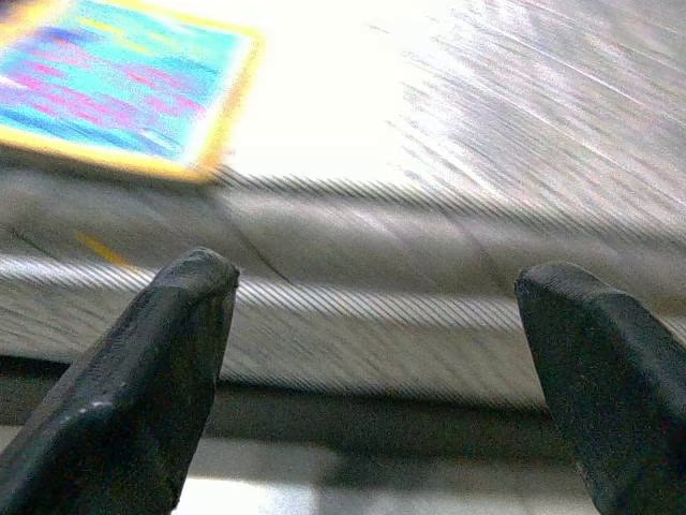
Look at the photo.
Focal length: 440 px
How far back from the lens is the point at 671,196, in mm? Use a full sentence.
The camera is separated from the point at 671,196 by 265 millimetres.
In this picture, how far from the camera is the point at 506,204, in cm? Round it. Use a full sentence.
Measured from the camera, the point at 506,204 is 25 centimetres away.
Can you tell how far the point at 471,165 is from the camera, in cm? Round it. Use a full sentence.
Looking through the camera, the point at 471,165 is about 27 centimetres away.
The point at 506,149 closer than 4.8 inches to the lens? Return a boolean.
False
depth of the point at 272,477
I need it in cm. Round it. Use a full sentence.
Seen from the camera, the point at 272,477 lies at a depth of 54 centimetres.
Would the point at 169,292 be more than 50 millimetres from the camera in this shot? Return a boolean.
True
